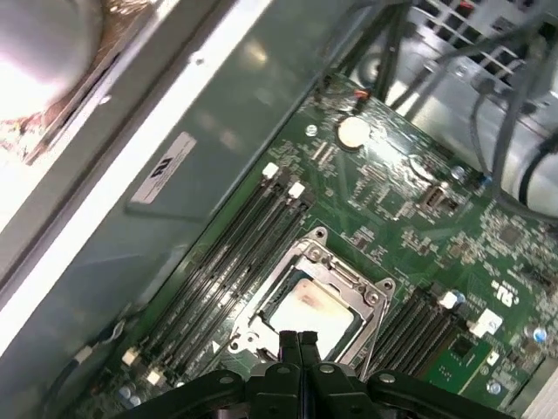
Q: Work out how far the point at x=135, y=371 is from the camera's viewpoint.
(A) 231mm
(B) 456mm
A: A
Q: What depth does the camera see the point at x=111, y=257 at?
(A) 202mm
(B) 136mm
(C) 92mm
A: B
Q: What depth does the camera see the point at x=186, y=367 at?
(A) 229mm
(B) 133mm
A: A
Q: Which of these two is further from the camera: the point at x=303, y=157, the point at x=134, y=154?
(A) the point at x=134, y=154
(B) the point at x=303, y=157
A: B
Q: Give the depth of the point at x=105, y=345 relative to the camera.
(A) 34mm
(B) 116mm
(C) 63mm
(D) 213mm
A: D
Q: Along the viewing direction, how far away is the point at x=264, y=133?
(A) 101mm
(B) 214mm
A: B
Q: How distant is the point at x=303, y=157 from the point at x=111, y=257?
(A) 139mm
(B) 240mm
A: A
